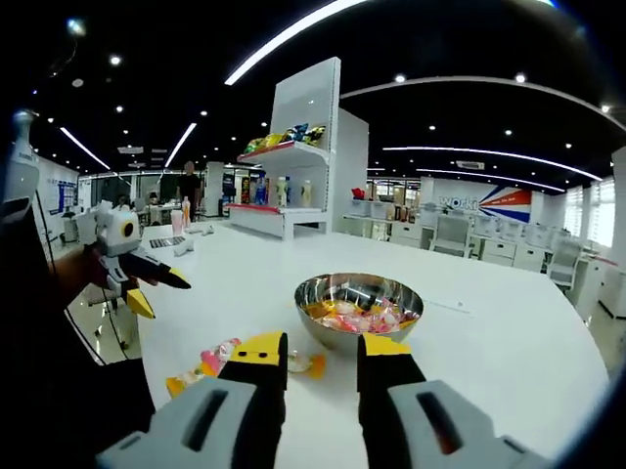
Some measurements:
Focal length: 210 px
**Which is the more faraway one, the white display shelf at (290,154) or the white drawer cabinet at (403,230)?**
white drawer cabinet

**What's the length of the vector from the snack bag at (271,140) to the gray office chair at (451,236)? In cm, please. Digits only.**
202.7

